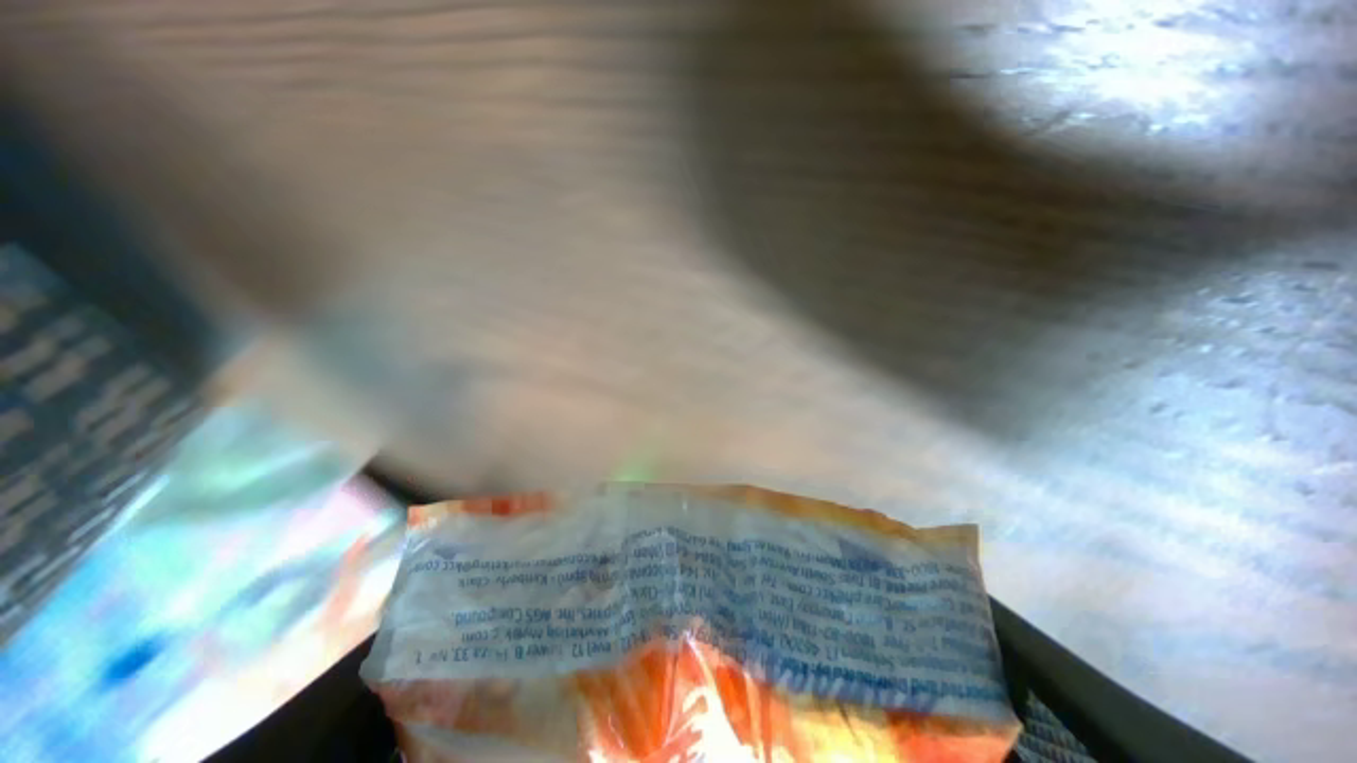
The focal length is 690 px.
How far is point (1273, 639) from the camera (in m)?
0.109
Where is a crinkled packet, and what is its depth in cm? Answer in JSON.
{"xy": [658, 624], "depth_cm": 6.7}
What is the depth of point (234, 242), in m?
0.263
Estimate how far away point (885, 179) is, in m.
0.083
